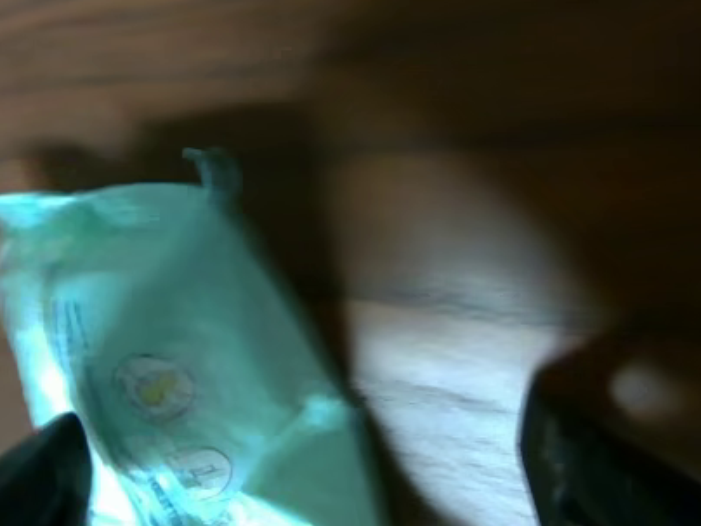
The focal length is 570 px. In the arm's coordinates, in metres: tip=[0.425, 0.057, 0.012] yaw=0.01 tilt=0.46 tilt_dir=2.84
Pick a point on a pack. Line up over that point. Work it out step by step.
Pack: pixel (160, 368)
Going straight down, the gripper lands at: (317, 420)
Offset right in the picture ≈ -0.025 m
Offset up in the picture ≈ 0.011 m
Picture right, in the arm's axes = (cos(yaw), sin(yaw)) = (cos(0.01), sin(0.01)) = (1.000, 0.010)
Picture up, in the arm's axes = (-sin(yaw), cos(yaw)) = (-0.010, 1.000)
Move = offset right × picture right + offset up × picture up = -0.025 × (1.000, 0.010) + 0.011 × (-0.010, 1.000) = (-0.025, 0.011) m
New position = tip + move = (0.425, 0.057) + (-0.025, 0.011) = (0.400, 0.068) m
Length of the move = √((-0.025)² + 0.011²) = 0.027 m
Lined up to begin with (within 0.02 m)? 0.027 ≥ 0.02, so no
